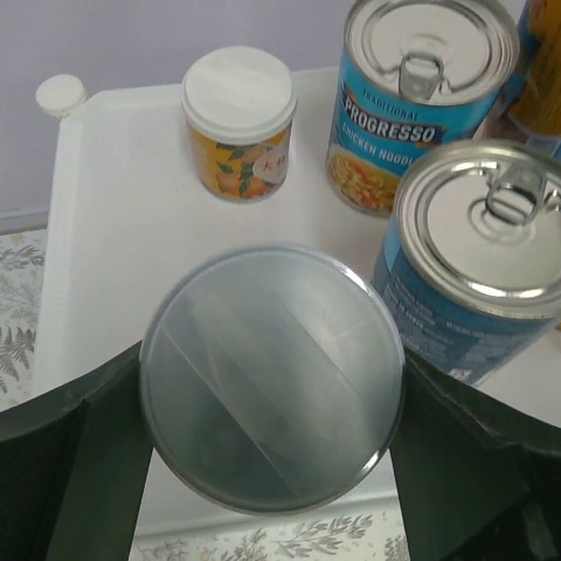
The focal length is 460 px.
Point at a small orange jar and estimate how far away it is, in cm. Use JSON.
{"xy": [239, 96], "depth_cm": 25.2}
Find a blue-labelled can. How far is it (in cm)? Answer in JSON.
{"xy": [426, 64], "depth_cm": 22.1}
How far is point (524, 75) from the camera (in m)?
0.249
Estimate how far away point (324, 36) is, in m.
0.485
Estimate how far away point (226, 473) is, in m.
0.108
